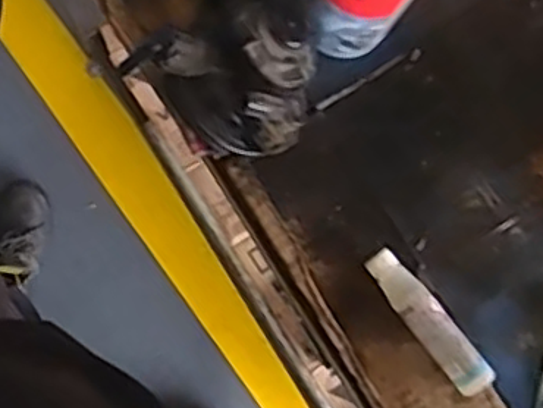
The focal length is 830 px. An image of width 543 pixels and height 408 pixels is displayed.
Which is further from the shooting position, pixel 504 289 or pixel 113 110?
pixel 113 110

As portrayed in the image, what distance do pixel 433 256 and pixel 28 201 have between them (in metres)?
0.88

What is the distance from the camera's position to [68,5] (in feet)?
4.14

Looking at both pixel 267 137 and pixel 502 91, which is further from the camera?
pixel 502 91

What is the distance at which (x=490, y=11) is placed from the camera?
0.61m

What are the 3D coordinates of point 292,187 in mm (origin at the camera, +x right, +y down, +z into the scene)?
(14, -12, 583)

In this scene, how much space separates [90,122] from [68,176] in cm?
9.9

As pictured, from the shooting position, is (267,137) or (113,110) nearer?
(267,137)

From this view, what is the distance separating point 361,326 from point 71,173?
2.937 feet

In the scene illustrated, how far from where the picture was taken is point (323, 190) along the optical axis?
0.58m

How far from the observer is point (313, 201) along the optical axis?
0.58 m

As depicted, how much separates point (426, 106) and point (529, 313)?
15.7 centimetres

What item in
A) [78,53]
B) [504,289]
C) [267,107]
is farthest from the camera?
[78,53]

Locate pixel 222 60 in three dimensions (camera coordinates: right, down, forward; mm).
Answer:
(-30, -88, 505)

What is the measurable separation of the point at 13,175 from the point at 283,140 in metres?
0.94

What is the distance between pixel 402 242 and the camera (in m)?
0.58

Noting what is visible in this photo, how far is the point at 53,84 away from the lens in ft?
4.37

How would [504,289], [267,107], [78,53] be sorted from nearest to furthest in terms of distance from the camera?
1. [267,107]
2. [504,289]
3. [78,53]

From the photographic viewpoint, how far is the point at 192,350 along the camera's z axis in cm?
138.0

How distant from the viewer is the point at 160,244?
54.80 inches

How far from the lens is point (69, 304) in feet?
4.50

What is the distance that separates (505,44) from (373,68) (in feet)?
0.32

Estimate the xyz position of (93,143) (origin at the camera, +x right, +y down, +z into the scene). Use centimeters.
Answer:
(-30.0, -10.2, 136.6)
